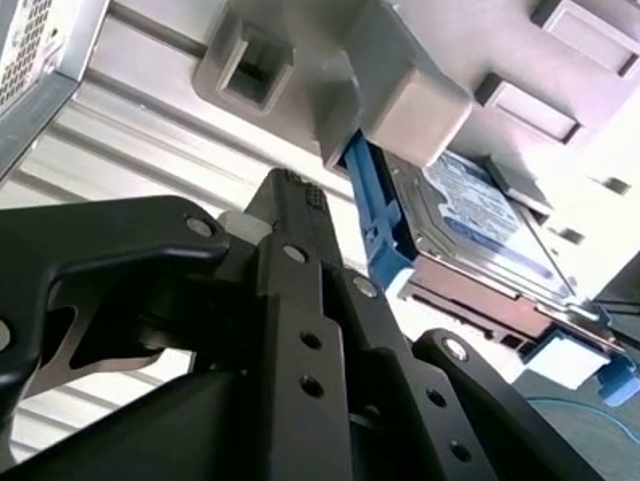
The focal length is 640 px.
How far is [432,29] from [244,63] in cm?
10.0

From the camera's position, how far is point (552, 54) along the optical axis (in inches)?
13.94

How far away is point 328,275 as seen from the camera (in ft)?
0.42

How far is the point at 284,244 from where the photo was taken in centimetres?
12.6

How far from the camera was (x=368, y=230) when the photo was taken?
267 millimetres

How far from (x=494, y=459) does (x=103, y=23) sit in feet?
1.01

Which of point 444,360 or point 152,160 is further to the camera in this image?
point 152,160

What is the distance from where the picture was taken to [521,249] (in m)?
0.29

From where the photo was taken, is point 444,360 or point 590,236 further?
point 590,236

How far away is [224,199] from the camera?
1.291 ft

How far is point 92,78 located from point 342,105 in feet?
0.46

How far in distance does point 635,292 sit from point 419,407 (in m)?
1.56

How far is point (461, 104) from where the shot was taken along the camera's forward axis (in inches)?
8.66

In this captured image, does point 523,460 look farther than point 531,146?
No

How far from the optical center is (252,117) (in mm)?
361

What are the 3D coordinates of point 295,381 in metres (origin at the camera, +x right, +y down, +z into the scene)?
(-0.003, 0.018, 0.083)

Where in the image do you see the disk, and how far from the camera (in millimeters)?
(484, 212), 312 millimeters

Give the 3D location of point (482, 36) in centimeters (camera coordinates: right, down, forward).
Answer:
(8.4, -10.7, 34.7)
